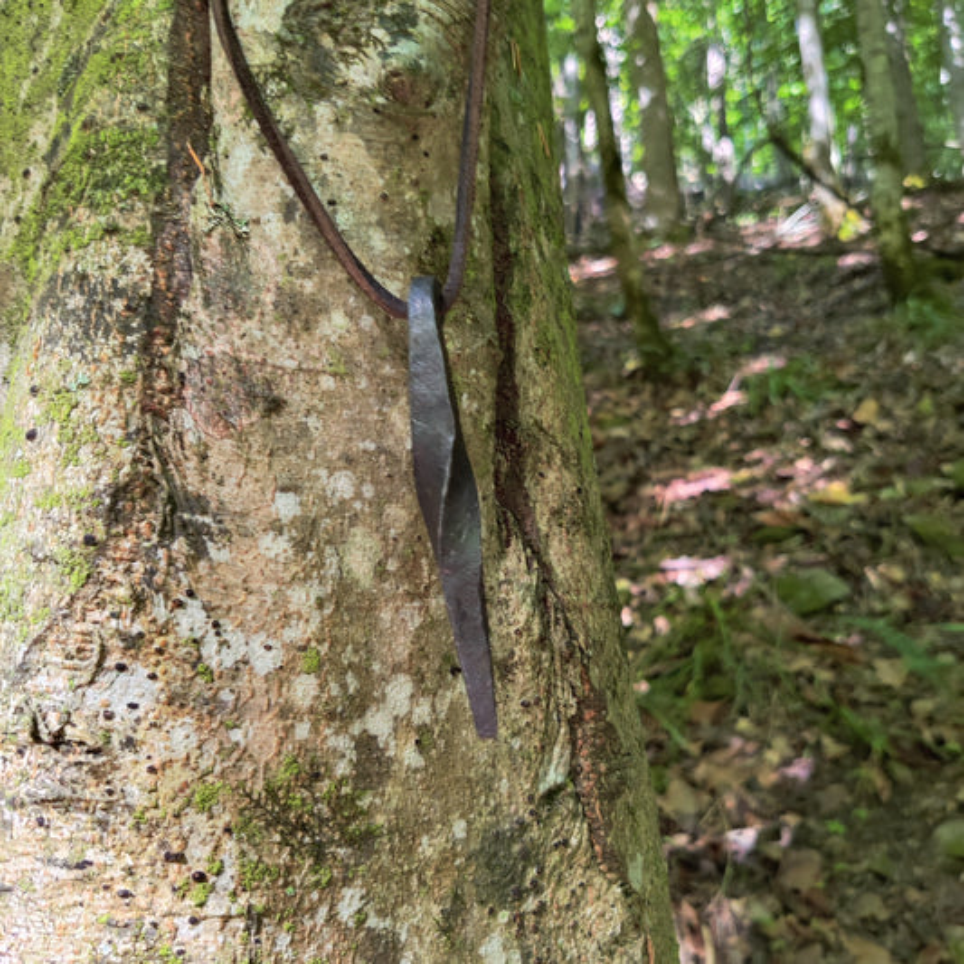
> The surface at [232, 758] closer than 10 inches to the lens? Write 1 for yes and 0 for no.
1
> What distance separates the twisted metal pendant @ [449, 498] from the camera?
~6.9 inches.
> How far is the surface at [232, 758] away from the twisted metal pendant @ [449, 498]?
~2.1 inches.
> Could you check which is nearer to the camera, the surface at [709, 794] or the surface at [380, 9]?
The surface at [380, 9].
